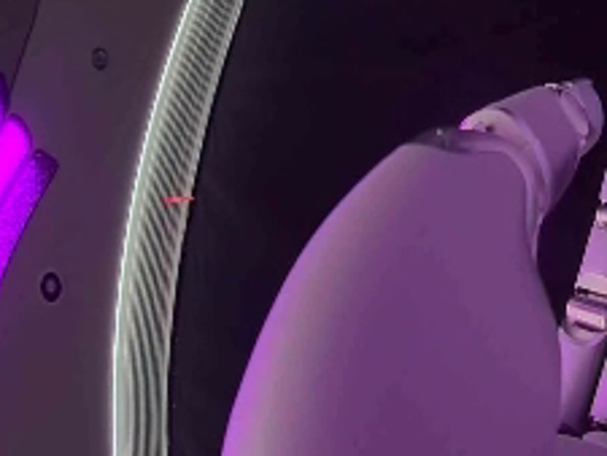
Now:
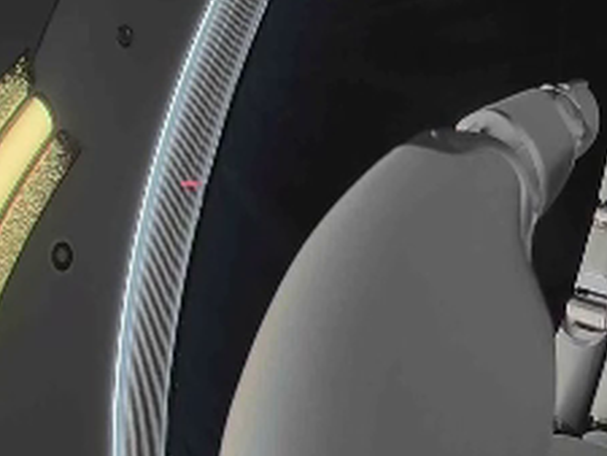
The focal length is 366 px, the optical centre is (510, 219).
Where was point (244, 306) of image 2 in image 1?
[234, 315]
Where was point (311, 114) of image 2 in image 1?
[290, 115]
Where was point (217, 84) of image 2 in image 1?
[195, 98]
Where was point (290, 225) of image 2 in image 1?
[275, 228]
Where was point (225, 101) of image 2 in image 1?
[204, 113]
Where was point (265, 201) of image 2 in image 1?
[249, 207]
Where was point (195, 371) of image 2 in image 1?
[191, 387]
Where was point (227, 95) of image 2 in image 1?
[207, 108]
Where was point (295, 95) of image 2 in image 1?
[273, 99]
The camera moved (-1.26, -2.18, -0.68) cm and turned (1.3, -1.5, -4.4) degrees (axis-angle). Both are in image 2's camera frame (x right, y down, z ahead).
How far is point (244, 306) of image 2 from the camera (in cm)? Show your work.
Same point in image 1: (234, 315)
Lens distortion: too large to triangulate
Depth by eye ≈ 93.2 cm
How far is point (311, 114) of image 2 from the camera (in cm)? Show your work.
Same point in image 1: (290, 115)
Lens distortion: too large to triangulate
Depth by eye ≈ 98.7 cm
